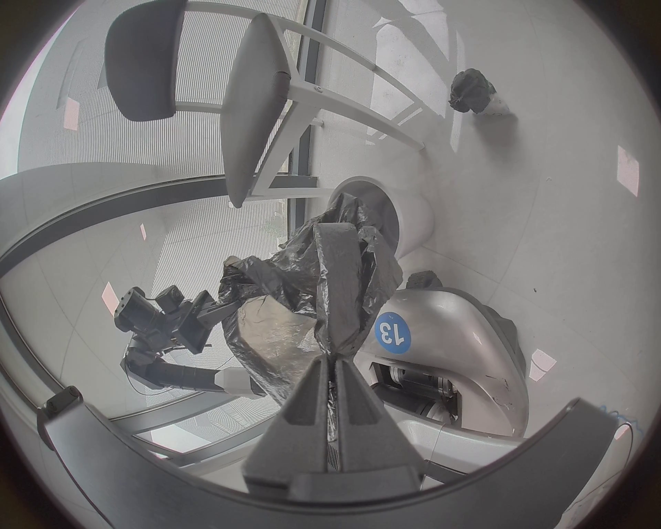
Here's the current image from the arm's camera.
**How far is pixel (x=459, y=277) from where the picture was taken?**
approximately 443 millimetres

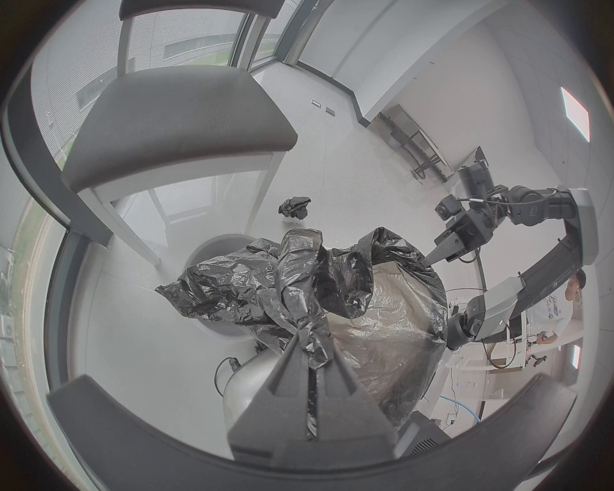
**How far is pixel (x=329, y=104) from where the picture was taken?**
approximately 1443 millimetres

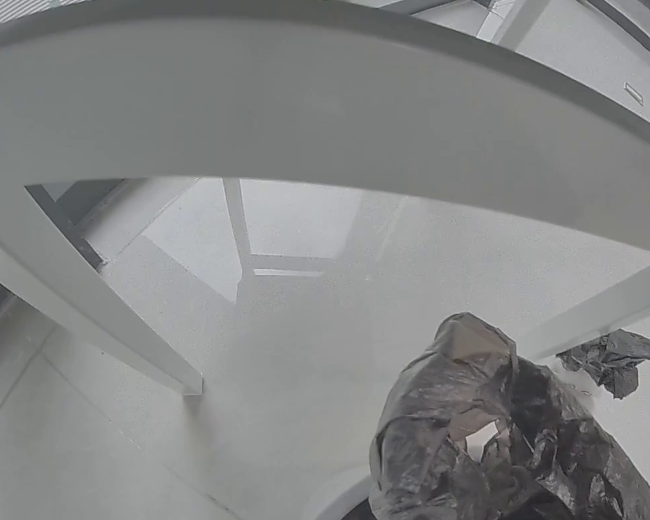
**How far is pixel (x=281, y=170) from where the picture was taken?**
approximately 89 millimetres

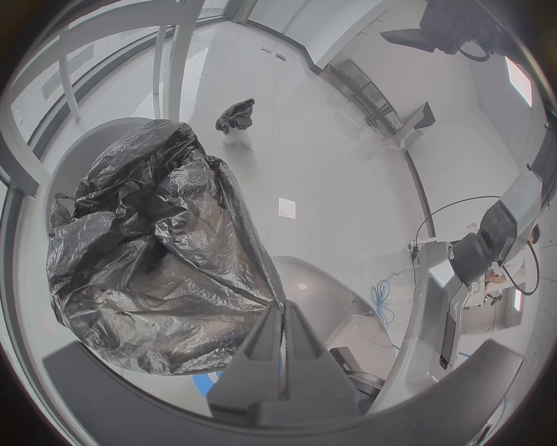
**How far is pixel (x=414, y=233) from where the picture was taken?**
approximately 1288 millimetres

